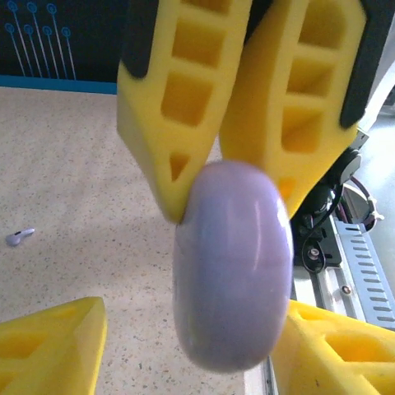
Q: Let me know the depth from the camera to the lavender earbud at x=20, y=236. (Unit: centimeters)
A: 37.6cm.
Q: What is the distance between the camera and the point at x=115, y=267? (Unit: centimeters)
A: 36.3cm.
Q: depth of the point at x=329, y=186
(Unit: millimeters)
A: 376mm.
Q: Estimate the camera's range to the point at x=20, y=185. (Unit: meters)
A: 0.438m.
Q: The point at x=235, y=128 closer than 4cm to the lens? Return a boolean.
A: False
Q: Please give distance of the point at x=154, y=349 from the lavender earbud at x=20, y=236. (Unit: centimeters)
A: 21.0cm.
